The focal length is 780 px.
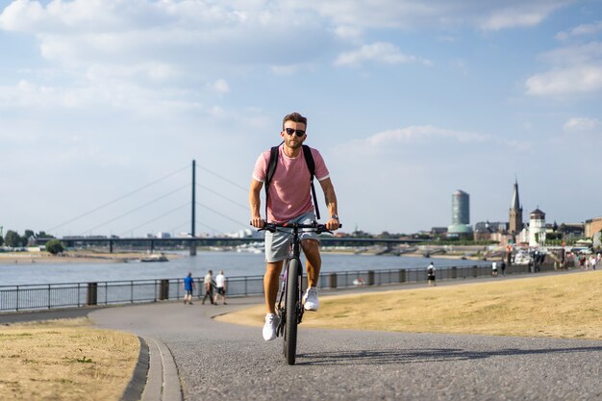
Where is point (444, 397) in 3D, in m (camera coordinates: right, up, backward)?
(0.97, -1.34, -5.28)

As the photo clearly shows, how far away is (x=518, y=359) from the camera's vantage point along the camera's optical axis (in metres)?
7.07

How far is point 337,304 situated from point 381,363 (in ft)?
72.6

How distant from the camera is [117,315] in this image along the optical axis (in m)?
25.8

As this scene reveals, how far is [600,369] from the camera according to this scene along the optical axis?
253 inches

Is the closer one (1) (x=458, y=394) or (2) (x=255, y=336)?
(1) (x=458, y=394)

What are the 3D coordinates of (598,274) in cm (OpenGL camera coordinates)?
(980, -244, -2566)

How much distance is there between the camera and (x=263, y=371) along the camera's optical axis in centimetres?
651

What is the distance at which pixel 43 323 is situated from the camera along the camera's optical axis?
2403 cm

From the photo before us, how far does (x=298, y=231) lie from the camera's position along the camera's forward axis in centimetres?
718

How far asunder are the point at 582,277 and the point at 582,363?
66.1ft

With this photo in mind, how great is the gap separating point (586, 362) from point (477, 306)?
13.9 meters

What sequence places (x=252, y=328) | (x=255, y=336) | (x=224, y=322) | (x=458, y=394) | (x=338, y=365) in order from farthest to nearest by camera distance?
(x=224, y=322) > (x=252, y=328) > (x=255, y=336) > (x=338, y=365) > (x=458, y=394)

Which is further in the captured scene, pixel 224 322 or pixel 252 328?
pixel 224 322

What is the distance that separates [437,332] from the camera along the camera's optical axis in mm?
13086

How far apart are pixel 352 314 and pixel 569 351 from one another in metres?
16.5

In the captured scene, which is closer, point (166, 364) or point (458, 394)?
point (458, 394)

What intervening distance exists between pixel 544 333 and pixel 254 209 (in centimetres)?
609

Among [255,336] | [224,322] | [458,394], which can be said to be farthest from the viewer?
[224,322]

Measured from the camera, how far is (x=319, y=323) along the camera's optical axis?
2073 cm

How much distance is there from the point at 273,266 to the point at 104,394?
7.78 ft

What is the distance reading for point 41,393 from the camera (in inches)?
209

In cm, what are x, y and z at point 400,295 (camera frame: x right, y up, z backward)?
(385, -368, -3009)
